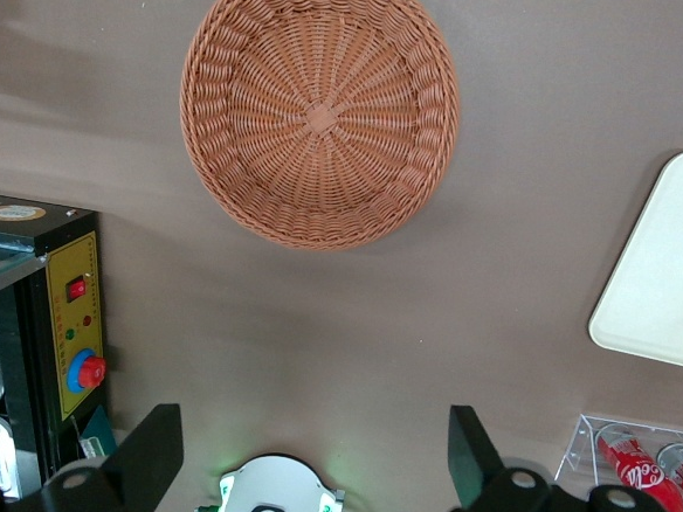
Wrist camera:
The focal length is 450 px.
the surface at x=73, y=178-the surface at x=131, y=421 closer to camera: the surface at x=73, y=178
range to the surface at x=611, y=0: 465 mm
measured depth of the surface at x=373, y=417: 671 mm
more remote of the surface at x=296, y=427 and the surface at x=95, y=5: the surface at x=296, y=427
depth to the surface at x=532, y=357: 614 mm
Distance (the surface at x=296, y=427, the surface at x=373, y=417): 120 mm
